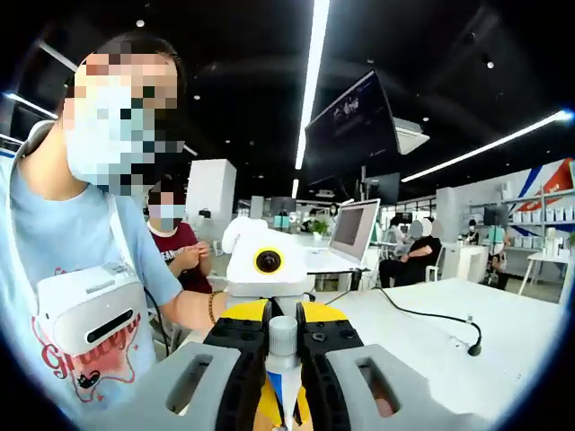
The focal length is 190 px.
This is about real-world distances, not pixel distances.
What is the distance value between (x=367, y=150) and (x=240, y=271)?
62.8 centimetres

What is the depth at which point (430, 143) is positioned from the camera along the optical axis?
2.805 metres

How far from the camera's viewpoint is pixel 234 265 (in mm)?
163

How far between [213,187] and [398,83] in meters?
4.307

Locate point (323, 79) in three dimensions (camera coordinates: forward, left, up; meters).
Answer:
(2.077, -0.535, 1.880)

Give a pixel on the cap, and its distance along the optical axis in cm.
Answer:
(281,336), 8.2 cm

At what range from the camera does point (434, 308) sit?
424 millimetres

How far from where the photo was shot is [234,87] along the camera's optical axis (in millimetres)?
2332

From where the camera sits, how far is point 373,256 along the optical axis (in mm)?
1905

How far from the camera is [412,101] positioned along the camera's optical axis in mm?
1972

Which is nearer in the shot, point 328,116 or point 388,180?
point 328,116

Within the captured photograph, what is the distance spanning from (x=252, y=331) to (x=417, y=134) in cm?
332.7

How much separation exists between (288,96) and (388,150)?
2547mm

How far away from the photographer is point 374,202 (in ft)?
2.094

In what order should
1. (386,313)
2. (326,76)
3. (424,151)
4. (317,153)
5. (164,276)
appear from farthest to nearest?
(424,151)
(326,76)
(317,153)
(386,313)
(164,276)

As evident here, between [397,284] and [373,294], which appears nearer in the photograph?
[373,294]

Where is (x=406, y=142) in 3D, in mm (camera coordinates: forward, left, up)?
(2562, -2056, 1254)

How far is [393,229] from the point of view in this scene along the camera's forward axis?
11.819 feet
